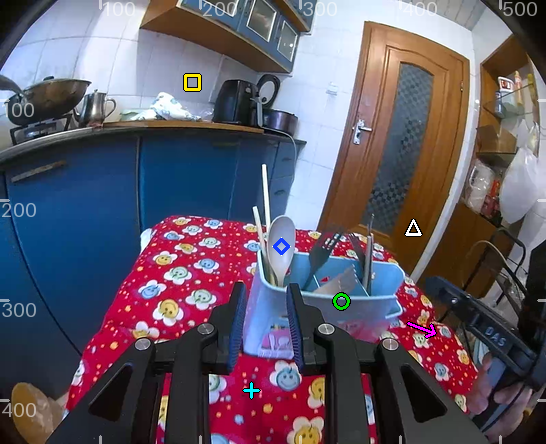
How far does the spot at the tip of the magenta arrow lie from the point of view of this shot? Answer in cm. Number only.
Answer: 26.0
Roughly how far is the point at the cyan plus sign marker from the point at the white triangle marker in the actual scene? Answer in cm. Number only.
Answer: 155.2
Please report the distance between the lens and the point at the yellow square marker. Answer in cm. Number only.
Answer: 95.1
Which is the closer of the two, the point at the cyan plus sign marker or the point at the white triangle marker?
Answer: point at the cyan plus sign marker
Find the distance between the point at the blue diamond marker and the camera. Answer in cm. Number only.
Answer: 20.4
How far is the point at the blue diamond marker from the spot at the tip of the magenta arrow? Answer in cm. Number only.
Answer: 33.7
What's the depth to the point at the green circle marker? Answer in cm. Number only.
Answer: 17.2
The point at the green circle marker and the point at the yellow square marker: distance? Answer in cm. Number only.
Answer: 133.4
